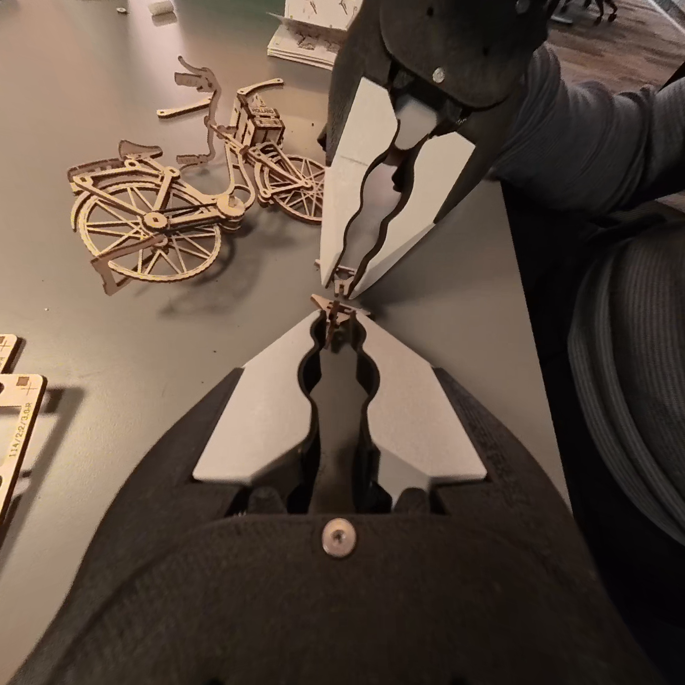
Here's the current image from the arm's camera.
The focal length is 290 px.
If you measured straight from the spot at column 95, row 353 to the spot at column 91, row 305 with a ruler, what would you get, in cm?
3.2 cm

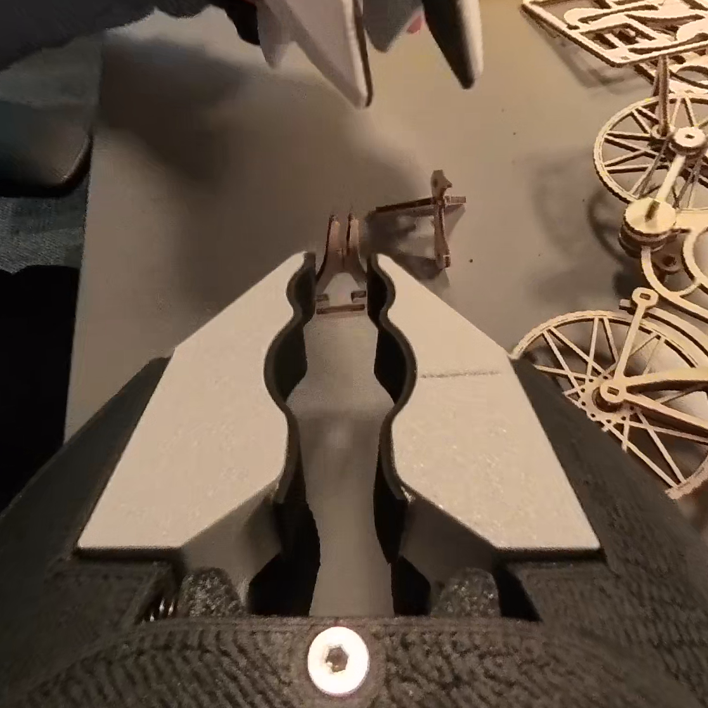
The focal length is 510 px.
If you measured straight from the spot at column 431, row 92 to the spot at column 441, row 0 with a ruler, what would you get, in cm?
12.8 cm

